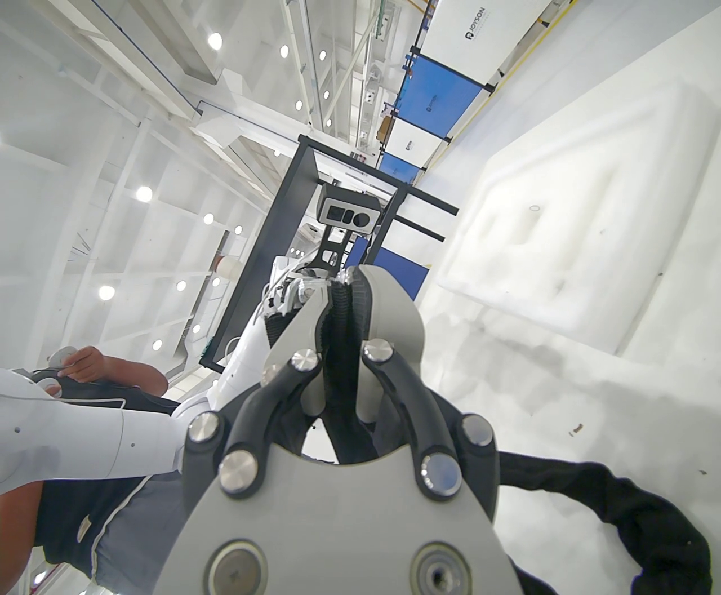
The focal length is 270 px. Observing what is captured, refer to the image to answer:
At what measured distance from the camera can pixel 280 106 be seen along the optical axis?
475.7 cm

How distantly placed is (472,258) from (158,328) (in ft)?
18.34

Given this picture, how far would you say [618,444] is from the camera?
153mm

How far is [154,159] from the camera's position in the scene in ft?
10.91

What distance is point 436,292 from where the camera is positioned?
1.858 ft

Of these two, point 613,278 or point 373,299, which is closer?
point 373,299

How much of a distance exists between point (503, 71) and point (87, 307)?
18.281 ft

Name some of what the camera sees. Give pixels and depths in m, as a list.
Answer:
- white ceiling [67,140]: 2.292 m

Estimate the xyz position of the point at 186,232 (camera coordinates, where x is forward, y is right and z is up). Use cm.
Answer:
(444.2, -272.1, 87.1)

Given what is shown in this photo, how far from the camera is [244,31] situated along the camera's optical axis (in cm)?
344.1

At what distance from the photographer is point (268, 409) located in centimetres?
7.3

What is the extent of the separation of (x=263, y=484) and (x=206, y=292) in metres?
6.30

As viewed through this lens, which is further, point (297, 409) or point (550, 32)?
point (550, 32)

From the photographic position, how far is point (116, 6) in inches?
82.31

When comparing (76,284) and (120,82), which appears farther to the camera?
(76,284)

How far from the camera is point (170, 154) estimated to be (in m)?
3.52

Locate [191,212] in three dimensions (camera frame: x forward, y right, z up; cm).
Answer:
(432.3, -257.8, 117.6)

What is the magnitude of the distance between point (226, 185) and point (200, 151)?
87.3 cm
